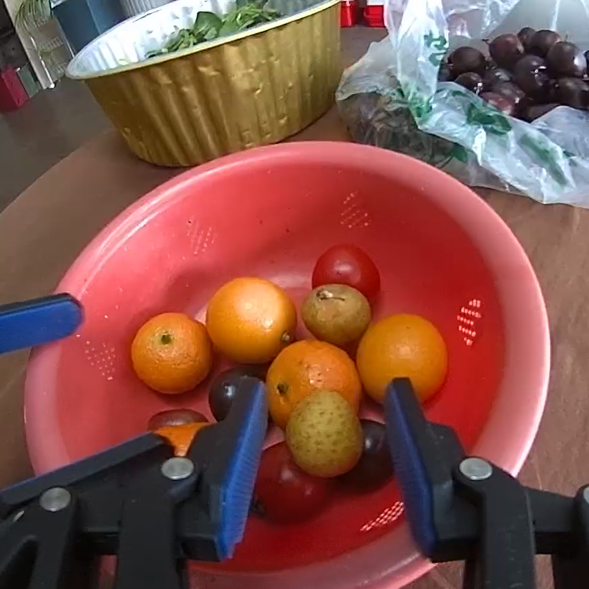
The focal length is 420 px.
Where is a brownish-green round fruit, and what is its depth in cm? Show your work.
Pixel: (335, 314)
Edges: (305, 301), (367, 326)
Span in the image = sqrt((367 - 305)^2 + (326 - 301)^2) = 67 px
Physical span ≈ 2.6 cm
Distance = focal length * physical span / span in the image = 420 * 2.6 / 67 = 16.3 cm
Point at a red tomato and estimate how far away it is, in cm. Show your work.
Pixel: (343, 264)
Edges: (316, 262), (379, 277)
Span in the image = sqrt((379 - 316)^2 + (277 - 262)^2) = 65 px
Physical span ≈ 2.9 cm
Distance = focal length * physical span / span in the image = 420 * 2.9 / 65 = 18.7 cm
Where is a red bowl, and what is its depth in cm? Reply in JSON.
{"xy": [259, 212], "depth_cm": 20.7}
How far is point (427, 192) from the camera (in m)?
0.166
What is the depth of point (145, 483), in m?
0.070
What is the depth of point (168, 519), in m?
0.061
